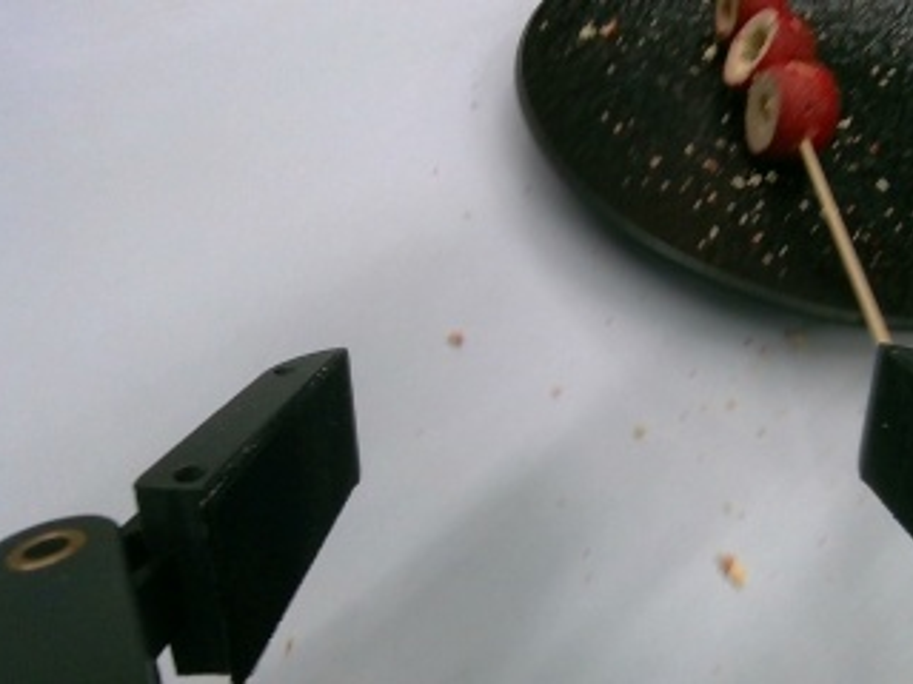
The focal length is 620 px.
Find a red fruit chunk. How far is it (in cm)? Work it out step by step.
Pixel: (794, 92)
Endpoints: (748, 109), (837, 109)
Size in the image = 837 - 748 = 89 px
Actual size ~ 2.7 cm
Depth = focal length * actual size / size in the image = 620 * 2.7 / 89 = 18.8 cm
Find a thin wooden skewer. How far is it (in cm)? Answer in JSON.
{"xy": [863, 289], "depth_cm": 16.3}
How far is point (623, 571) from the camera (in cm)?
14.2
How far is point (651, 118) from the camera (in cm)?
21.4
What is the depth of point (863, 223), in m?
0.194
